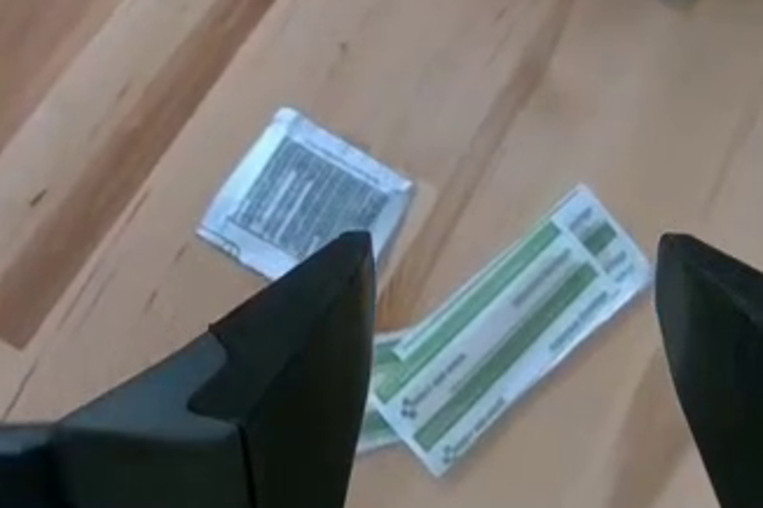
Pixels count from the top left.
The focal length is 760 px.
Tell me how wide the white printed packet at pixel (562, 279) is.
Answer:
1.6 in
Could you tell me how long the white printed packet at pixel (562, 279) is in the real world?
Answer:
4.1 in
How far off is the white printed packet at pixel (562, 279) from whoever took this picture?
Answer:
10.6 in
